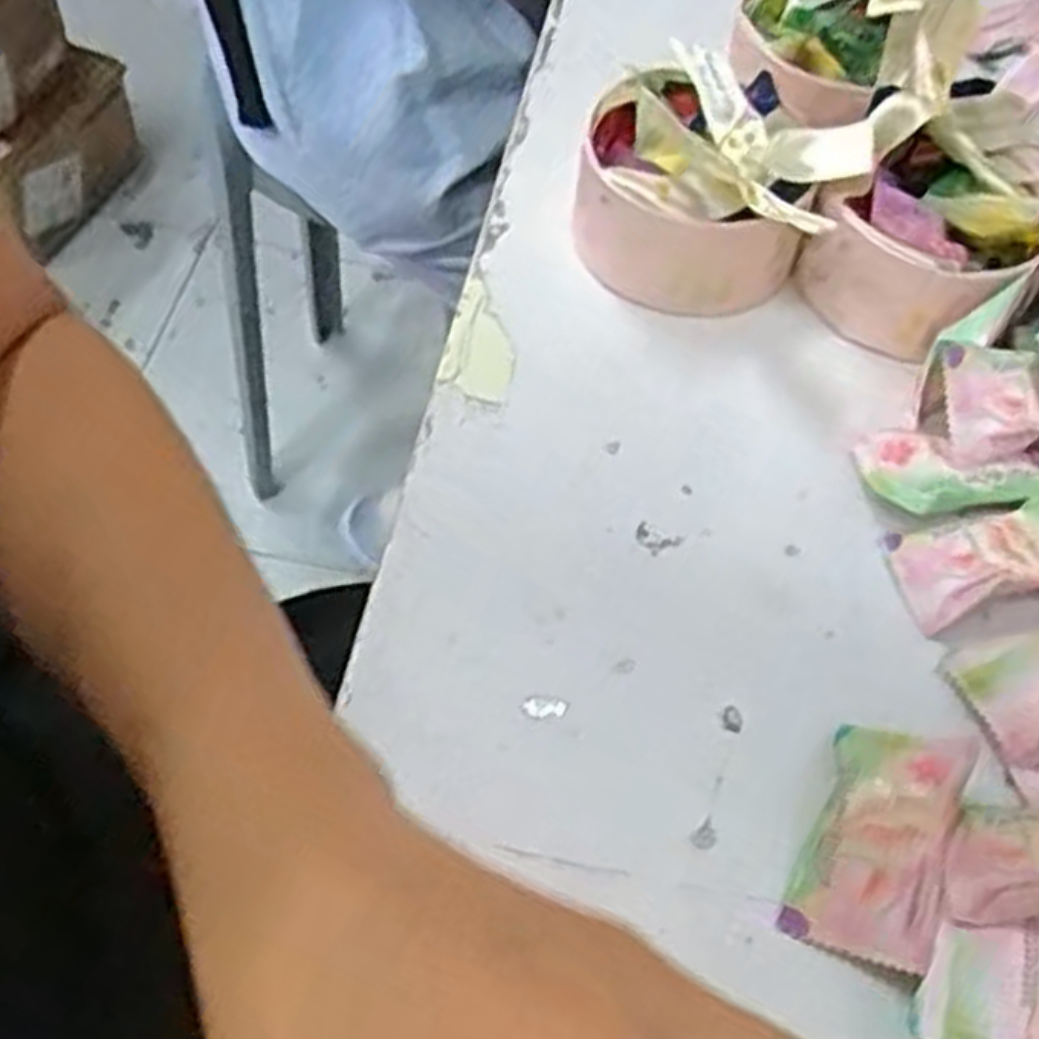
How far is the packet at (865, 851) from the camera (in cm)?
30.1
